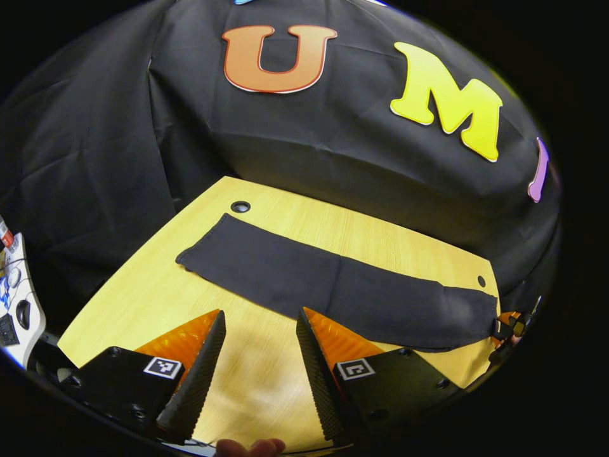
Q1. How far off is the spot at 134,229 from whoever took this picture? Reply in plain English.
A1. Depth: 60.0cm.

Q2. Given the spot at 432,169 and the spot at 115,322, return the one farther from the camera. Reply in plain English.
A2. the spot at 432,169

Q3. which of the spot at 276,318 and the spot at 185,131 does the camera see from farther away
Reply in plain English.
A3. The spot at 185,131 is more distant.

